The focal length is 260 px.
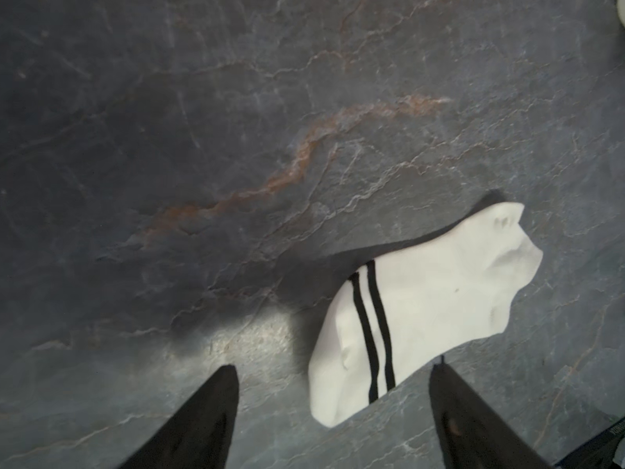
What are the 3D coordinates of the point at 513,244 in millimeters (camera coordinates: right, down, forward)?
(144, 6, 179)

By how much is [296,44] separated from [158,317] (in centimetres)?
13.3

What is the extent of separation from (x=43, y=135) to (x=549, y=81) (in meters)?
0.287

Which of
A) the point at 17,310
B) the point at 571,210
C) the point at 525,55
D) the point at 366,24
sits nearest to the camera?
the point at 17,310

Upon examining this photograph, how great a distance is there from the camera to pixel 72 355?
11.4 centimetres

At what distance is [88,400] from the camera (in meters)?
0.117

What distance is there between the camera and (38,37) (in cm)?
9.8

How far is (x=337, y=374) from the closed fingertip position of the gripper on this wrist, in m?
0.048

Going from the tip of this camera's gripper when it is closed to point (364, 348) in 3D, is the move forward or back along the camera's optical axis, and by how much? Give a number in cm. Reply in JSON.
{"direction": "forward", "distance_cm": 5.1}

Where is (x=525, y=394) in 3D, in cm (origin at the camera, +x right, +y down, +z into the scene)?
(18.0, 12.6, 21.2)

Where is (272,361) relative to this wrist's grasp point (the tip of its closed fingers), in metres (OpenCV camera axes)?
(-0.027, 0.013, 0.044)

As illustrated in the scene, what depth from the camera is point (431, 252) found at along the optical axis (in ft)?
0.522

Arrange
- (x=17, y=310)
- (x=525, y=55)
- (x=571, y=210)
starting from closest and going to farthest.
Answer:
1. (x=17, y=310)
2. (x=525, y=55)
3. (x=571, y=210)

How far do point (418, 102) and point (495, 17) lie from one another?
0.078 m

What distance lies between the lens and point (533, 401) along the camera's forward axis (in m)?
0.216

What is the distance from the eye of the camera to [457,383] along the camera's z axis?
0.079m

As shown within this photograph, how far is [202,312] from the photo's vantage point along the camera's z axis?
0.126 meters

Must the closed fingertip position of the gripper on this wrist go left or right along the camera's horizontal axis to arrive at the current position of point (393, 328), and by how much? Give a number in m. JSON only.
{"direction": "right", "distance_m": 0.043}

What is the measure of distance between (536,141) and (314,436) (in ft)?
0.778

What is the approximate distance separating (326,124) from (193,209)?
7.4 centimetres

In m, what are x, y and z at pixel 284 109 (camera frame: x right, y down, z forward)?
(-0.013, -0.056, 0.126)

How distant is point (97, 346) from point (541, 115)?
290 millimetres

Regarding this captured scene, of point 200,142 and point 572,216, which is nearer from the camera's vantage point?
point 200,142

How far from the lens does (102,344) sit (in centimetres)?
11.6

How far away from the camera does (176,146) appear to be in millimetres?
115

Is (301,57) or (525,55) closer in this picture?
(301,57)

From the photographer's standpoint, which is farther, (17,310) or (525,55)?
(525,55)
